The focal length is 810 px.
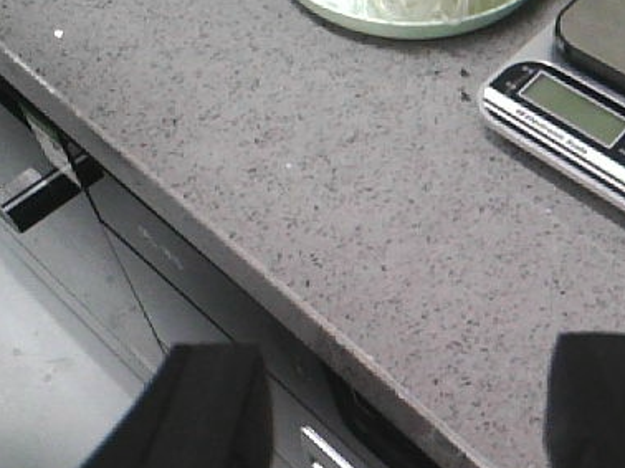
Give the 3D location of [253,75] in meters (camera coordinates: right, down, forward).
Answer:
(-0.032, -0.087, 0.444)

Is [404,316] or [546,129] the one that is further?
[546,129]

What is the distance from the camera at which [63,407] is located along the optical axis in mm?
1271

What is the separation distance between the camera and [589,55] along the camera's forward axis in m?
0.391

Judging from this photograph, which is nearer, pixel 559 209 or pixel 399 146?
pixel 559 209

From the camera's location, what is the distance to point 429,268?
370mm

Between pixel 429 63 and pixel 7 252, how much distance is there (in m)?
1.146

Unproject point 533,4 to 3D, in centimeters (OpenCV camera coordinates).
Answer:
(12.9, -13.5, 46.2)

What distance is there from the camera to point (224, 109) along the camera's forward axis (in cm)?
43.0

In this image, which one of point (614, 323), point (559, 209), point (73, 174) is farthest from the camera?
point (73, 174)

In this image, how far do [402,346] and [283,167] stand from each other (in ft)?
0.369

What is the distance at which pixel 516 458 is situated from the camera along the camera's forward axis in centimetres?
32.2

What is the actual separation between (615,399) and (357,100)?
345mm

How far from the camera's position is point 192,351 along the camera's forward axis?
111 mm

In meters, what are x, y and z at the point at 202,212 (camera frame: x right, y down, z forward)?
(-0.052, -0.011, 0.395)

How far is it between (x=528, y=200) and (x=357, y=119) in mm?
98

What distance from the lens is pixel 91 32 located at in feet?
1.537

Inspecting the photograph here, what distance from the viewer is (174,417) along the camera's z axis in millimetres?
96

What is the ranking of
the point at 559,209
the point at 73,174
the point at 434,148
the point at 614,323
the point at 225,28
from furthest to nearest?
the point at 73,174 → the point at 225,28 → the point at 434,148 → the point at 559,209 → the point at 614,323

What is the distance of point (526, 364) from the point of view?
343 millimetres

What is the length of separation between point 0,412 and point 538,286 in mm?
1094

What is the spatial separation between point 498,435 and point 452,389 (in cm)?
2.6

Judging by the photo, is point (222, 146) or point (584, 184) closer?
point (584, 184)
